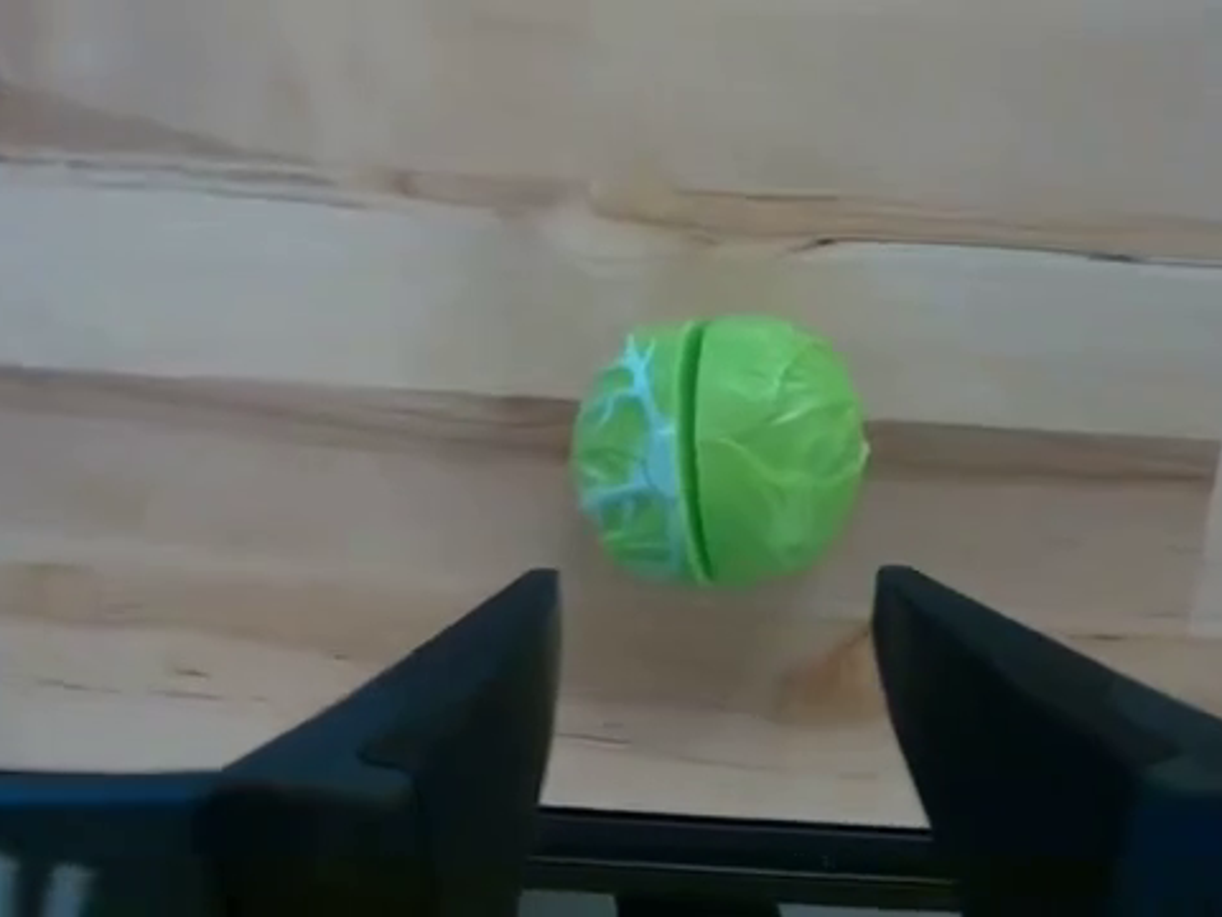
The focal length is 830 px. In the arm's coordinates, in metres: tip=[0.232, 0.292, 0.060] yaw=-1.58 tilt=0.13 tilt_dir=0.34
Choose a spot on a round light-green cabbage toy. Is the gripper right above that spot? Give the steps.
Round light-green cabbage toy: at (716, 436)
Spot straight below the gripper: (722, 533)
Offset right in the picture ~ -0.001 m
Offset up in the picture ~ 0.017 m
Picture right, in the arm's axes = (cos(yaw), sin(yaw)) = (cos(-1.58), sin(-1.58)) = (-0.009, -1.000)
Picture up, in the arm's axes = (-sin(yaw), cos(yaw)) = (1.000, -0.009)
Move = offset right * picture right + offset up * picture up = -0.001 * (-0.009, -1.000) + 0.017 * (1.000, -0.009) = (0.017, 0.001) m
New position = tip + move = (0.232, 0.292) + (0.017, 0.001) = (0.249, 0.293) m
Length of the move = sqrt(0.017**2 + 0.001**2) = 0.017 m
Lined up (within 0.02 m)? 0.017 < 0.02, so yes
